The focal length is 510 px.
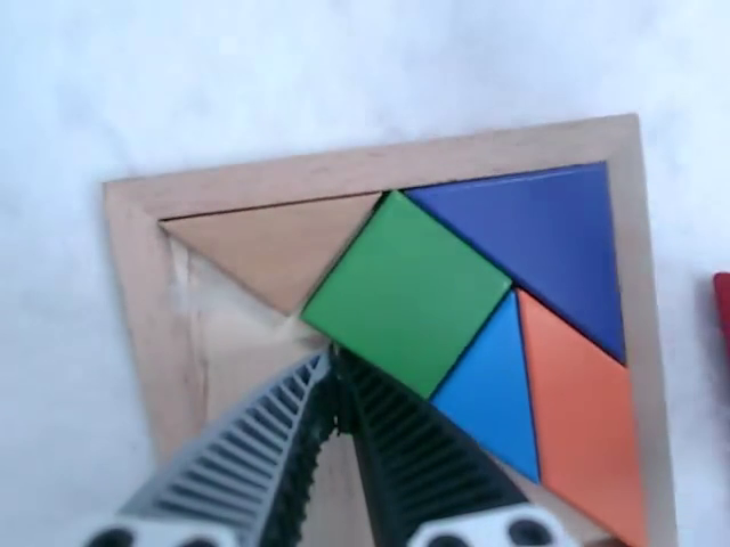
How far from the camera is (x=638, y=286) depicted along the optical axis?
124mm

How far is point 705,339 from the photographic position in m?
0.137

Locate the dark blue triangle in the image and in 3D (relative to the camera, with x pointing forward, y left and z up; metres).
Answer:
(536, 238), at (0.119, -0.039, 0.009)

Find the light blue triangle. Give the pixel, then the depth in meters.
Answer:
(491, 386), 0.121 meters

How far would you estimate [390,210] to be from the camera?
115mm

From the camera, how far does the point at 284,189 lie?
117 mm

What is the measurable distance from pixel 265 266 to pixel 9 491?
0.267ft

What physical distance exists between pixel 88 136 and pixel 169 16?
0.032m

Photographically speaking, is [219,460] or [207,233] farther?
[207,233]

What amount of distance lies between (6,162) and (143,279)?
0.041 meters

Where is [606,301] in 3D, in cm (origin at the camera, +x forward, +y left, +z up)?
(12.2, -5.7, -0.6)

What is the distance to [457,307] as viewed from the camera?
0.118m

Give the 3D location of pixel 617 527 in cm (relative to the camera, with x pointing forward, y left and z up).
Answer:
(12.7, -6.2, -6.2)

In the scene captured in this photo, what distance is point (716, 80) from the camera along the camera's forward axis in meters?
0.132

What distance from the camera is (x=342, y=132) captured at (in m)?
0.122

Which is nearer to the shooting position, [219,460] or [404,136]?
[219,460]

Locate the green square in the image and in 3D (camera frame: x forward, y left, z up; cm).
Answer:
(406,291), at (11.7, -0.9, -0.4)

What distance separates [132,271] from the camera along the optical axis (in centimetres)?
11.1

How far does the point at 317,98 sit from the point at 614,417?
104 mm
